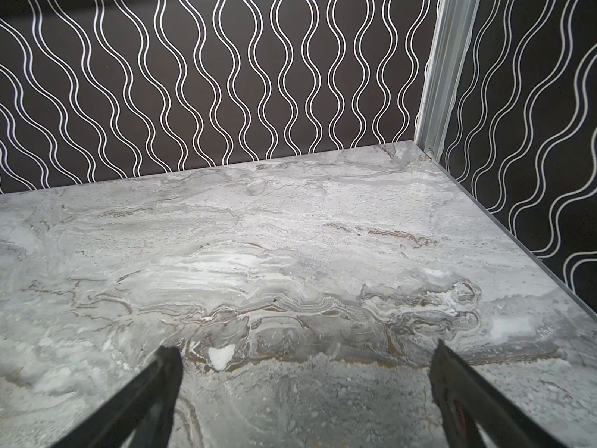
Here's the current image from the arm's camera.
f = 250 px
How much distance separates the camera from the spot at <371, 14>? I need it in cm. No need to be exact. 35 centimeters.
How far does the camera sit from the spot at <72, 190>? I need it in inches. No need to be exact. Somewhere near 17 inches.
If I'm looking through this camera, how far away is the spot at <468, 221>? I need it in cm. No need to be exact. It's about 27 centimeters away.
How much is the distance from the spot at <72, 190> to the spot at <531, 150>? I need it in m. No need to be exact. Somewhere around 0.65 meters.
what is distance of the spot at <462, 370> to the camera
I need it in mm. 77 millimeters or so.
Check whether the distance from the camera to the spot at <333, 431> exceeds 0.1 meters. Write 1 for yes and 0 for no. 1
